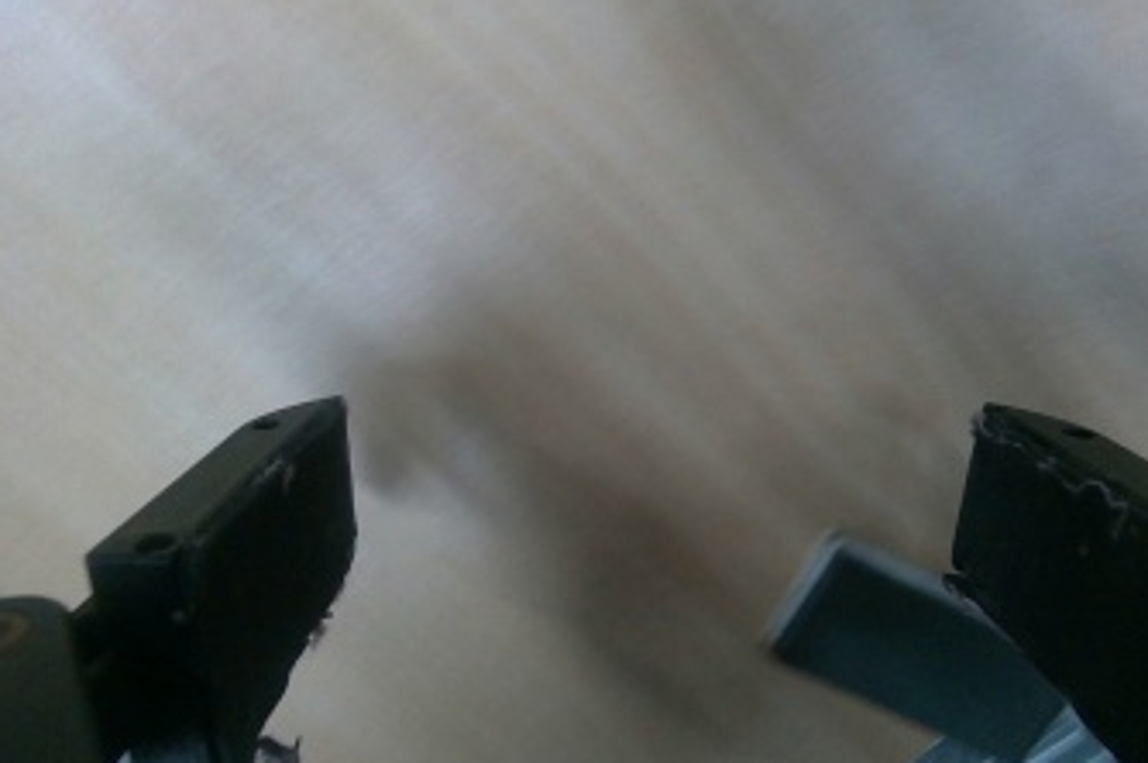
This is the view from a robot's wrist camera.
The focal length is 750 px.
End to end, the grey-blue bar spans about 42 mm.
